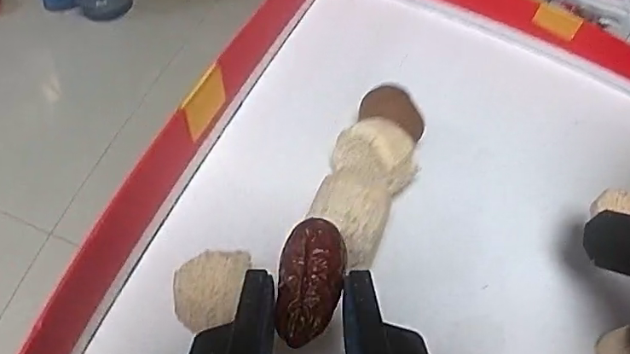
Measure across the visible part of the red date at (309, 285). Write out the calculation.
Real span: about 3.2 cm
Edge pixels: (303, 346), (317, 218)
Span in the image = sqrt((317 - 303)^2 + (346 - 218)^2) = 129 px
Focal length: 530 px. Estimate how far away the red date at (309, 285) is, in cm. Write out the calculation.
Depth = focal length * real span / span in the image = 530 * 3.2 / 129 = 13.1 cm
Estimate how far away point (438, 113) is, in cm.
21.7
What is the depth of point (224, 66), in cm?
18.8
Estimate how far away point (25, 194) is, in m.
1.071
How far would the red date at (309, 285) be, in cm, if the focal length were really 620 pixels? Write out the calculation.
Depth = focal length * real span / span in the image = 620 * 3.2 / 129 = 15.4 cm
